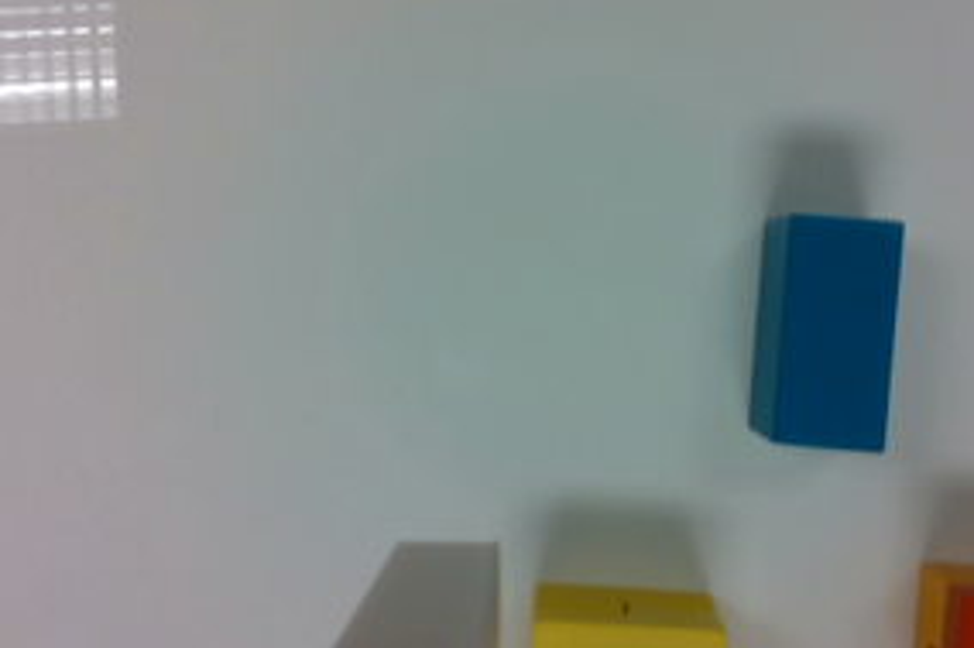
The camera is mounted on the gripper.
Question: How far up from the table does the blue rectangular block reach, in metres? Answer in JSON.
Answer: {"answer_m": 0.026}

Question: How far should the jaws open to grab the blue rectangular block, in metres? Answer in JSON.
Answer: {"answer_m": 0.035}

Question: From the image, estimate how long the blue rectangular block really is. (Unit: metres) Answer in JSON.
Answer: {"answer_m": 0.059}

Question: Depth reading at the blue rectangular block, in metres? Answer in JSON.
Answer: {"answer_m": 0.273}

